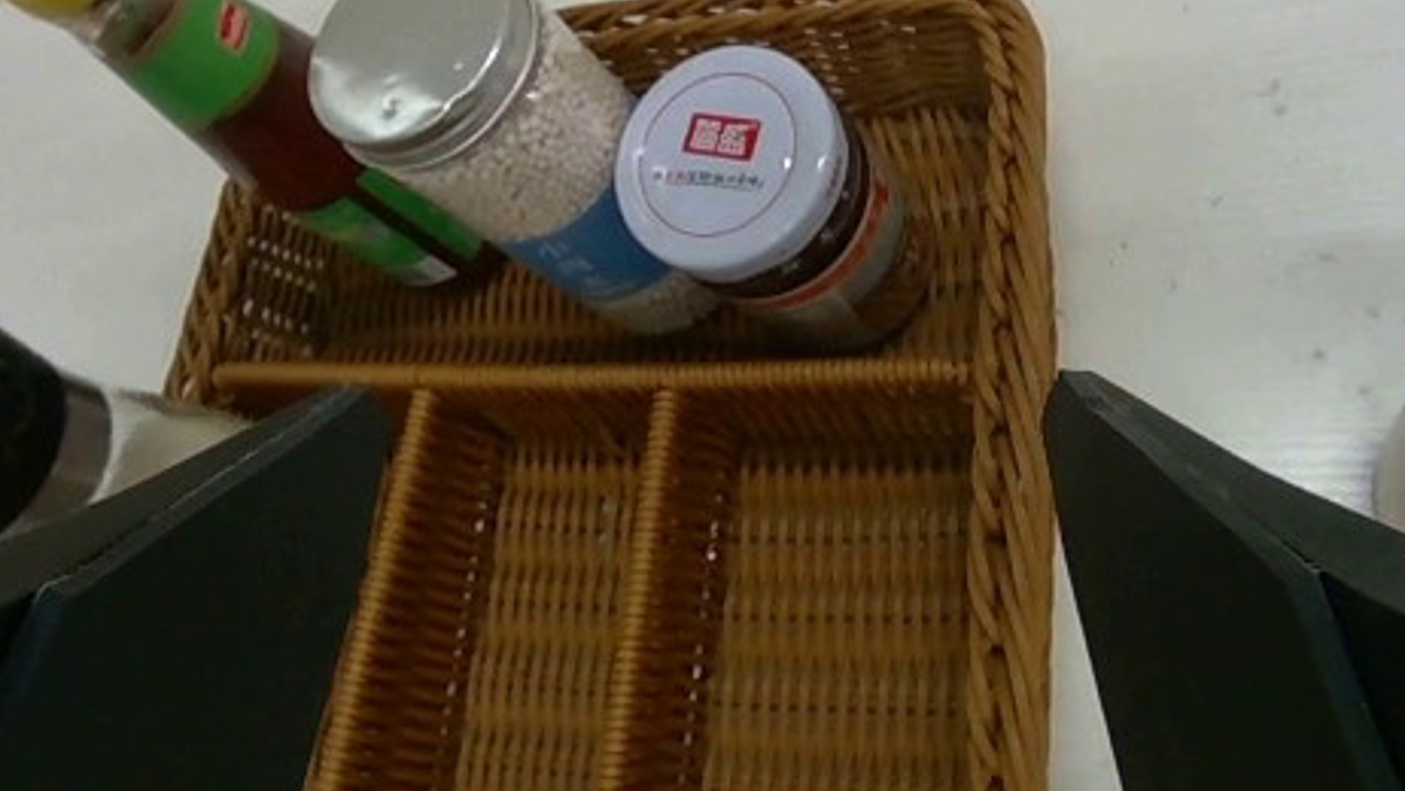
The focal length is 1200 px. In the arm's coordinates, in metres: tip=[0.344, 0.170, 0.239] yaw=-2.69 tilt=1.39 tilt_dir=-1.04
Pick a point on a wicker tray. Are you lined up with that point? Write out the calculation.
Wicker tray: at (694, 682)
Spot straight below the gripper: (986, 633)
Error right in the picture ≈ -0.092 m
Error up in the picture ≈ 0.001 m
Picture right, in the arm's axes = (cos(yaw), sin(yaw)) = (cos(-2.69), sin(-2.69)) = (-0.900, -0.436)
Picture up, in the arm's axes = (-sin(yaw), cos(yaw)) = (0.436, -0.900)
Move = error right * picture right + error up * picture up = -0.092 * (-0.900, -0.436) + 0.001 * (0.436, -0.900) = (0.083, 0.039) m
New position = tip + move = (0.344, 0.170) + (0.083, 0.039) = (0.427, 0.209) m
Distance to move = sqrt(0.083^2 + 0.039^2) = 0.092 m
Lined up (within 0.02 m)? 0.092 >= 0.02, so no
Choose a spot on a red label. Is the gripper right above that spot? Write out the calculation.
Red label: at (716, 135)
Spot straight below the gripper: (986, 633)
Error right in the picture ≈ -0.047 m
Error up in the picture ≈ 0.119 m
Picture right, in the arm's axes = (cos(yaw), sin(yaw)) = (cos(-2.69), sin(-2.69)) = (-0.900, -0.436)
Picture up, in the arm's axes = (-sin(yaw), cos(yaw)) = (0.436, -0.900)
Move = error right * picture right + error up * picture up = -0.047 * (-0.900, -0.436) + 0.119 * (0.436, -0.900) = (0.094, -0.087) m
New position = tip + move = (0.344, 0.170) + (0.094, -0.087) = (0.438, 0.083) m
Distance to move = sqrt(0.094^2 + (-0.087)^2) = 0.128 m
Lined up (within 0.02 m)? 0.128 >= 0.02, so no
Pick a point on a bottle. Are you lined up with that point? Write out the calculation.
Bottle: at (220, 65)
Spot straight below the gripper: (986, 633)
Error right in the picture ≈ -0.174 m
Error up in the picture ≈ 0.147 m
Picture right, in the arm's axes = (cos(yaw), sin(yaw)) = (cos(-2.69), sin(-2.69)) = (-0.900, -0.436)
Picture up, in the arm's axes = (-sin(yaw), cos(yaw)) = (0.436, -0.900)
Move = error right * picture right + error up * picture up = -0.174 * (-0.900, -0.436) + 0.147 * (0.436, -0.900) = (0.221, -0.056) m
New position = tip + move = (0.344, 0.170) + (0.221, -0.056) = (0.565, 0.114) m
Distance to move = sqrt(0.221^2 + (-0.056)^2) = 0.228 m
Lined up (within 0.02 m)? 0.228 >= 0.02, so no
